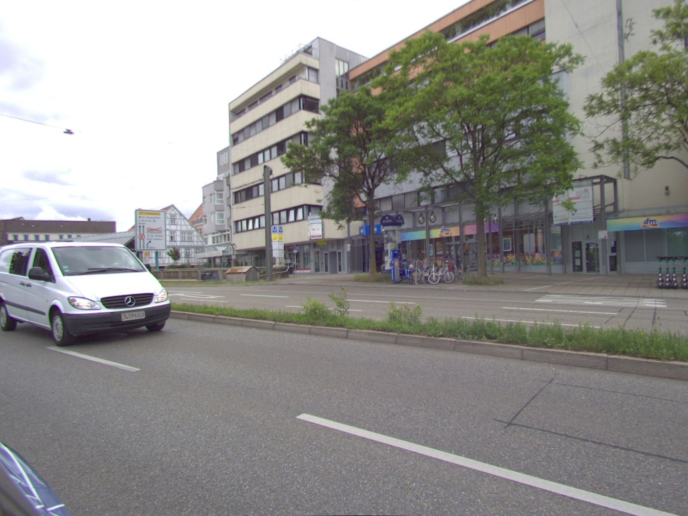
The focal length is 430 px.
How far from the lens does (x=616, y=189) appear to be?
2604 cm

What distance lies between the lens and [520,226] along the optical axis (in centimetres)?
3109

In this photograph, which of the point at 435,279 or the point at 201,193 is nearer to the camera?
the point at 435,279

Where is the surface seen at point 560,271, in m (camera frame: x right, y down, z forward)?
(14.97, 0.95, 29.11)

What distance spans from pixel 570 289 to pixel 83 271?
59.5ft

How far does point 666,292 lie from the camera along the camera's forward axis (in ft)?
53.1

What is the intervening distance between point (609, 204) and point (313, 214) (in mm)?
28344

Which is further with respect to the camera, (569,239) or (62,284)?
(569,239)

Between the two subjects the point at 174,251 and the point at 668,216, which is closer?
the point at 668,216

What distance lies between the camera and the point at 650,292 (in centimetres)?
1651

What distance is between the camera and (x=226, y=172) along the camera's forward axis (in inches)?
2567

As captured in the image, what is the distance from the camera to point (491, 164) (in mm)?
22435

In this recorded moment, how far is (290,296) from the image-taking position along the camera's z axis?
20.0 m

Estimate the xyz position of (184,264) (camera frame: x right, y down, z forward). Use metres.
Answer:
(-27.61, 1.08, 75.50)

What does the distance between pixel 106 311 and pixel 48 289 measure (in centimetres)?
107

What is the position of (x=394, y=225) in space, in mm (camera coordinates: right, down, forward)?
(3430, -2147, 28975)

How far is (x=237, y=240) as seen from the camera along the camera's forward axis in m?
57.3

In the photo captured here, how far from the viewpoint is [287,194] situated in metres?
47.7

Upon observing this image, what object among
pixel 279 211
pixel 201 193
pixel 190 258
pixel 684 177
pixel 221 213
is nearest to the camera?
pixel 684 177

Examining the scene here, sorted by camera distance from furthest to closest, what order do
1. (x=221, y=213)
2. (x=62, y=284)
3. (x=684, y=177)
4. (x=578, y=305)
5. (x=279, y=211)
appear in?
1. (x=221, y=213)
2. (x=279, y=211)
3. (x=684, y=177)
4. (x=578, y=305)
5. (x=62, y=284)

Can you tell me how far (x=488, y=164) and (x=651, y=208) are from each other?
13.6 metres

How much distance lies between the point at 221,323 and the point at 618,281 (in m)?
20.7

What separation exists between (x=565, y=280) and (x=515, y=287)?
564 centimetres
